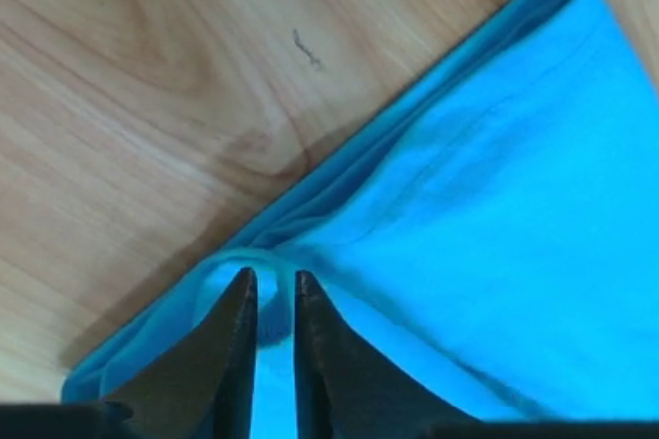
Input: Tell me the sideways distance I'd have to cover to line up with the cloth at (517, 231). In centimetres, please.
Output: right: 7.6 cm
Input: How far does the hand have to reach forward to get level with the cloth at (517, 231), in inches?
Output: approximately 1.8 in
